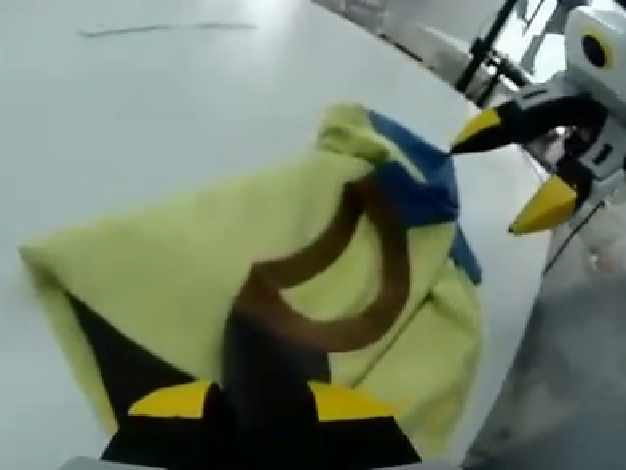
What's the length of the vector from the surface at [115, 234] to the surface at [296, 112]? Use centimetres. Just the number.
23.5
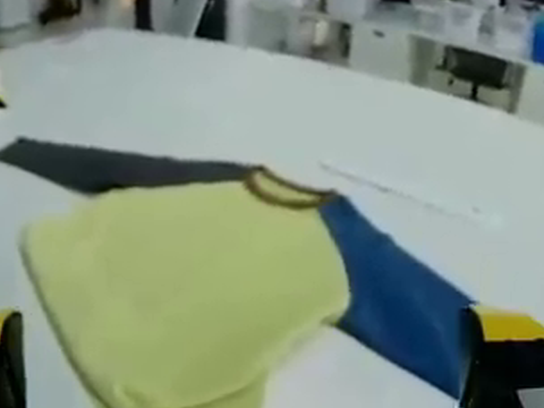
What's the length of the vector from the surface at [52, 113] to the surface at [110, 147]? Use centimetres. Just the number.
24.9
